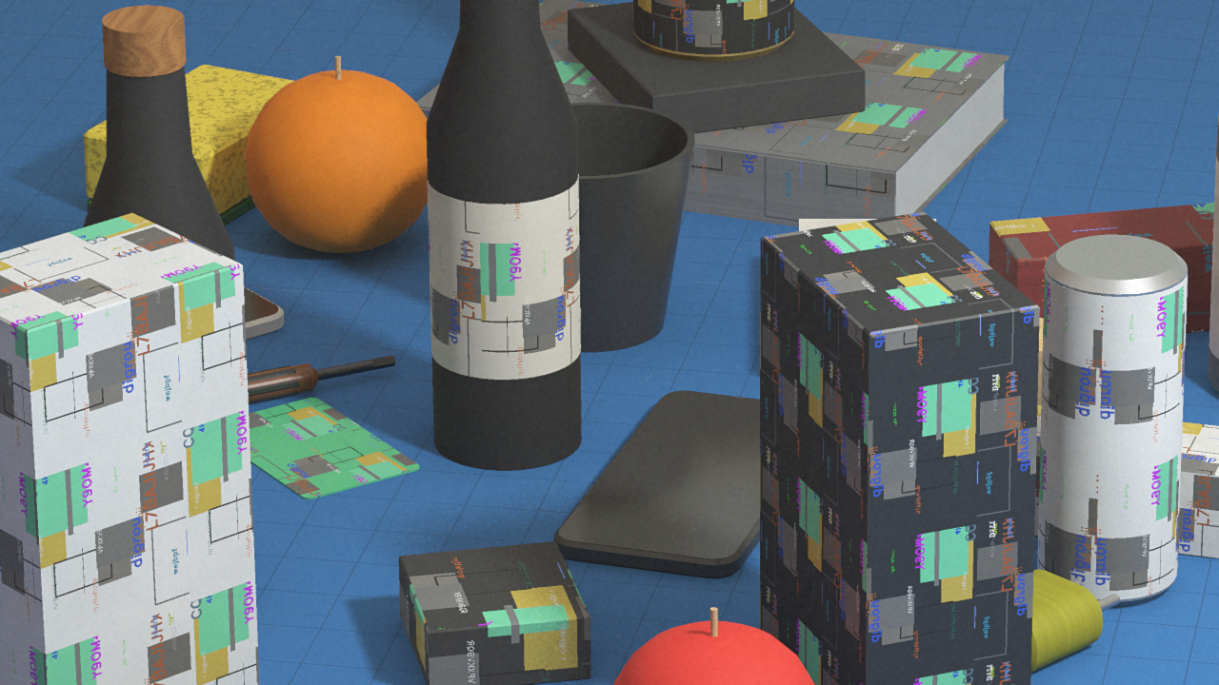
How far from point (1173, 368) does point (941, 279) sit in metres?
0.151

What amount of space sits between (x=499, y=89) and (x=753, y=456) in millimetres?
182

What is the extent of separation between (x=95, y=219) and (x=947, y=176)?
0.573 metres

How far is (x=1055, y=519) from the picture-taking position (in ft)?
6.621

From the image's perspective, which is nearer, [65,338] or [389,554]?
[65,338]

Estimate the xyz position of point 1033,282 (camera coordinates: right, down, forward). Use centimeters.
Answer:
(17.8, -2.5, 224.3)

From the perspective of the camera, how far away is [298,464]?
84.66 inches

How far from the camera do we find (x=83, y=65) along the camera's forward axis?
2.586 meters

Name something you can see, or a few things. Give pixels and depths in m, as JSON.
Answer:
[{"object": "box", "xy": [896, 457], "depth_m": 1.857}, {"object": "screwdriver", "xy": [303, 378], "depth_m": 2.211}]

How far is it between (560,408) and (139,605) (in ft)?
0.950

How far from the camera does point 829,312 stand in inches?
73.48

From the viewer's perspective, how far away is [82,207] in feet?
7.918

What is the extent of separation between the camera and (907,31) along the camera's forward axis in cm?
261.8

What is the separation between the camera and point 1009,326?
1855 mm

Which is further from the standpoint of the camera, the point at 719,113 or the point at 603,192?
the point at 719,113

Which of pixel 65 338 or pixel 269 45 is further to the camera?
pixel 269 45

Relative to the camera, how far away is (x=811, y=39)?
245.3 cm

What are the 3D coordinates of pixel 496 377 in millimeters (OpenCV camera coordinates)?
(-45, 14, 2129)
